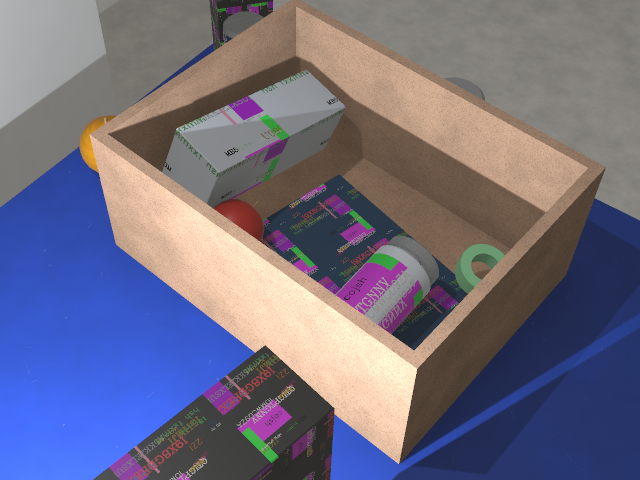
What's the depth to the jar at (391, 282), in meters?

0.878

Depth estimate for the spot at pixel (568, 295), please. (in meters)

0.994

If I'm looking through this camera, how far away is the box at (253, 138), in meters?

0.958

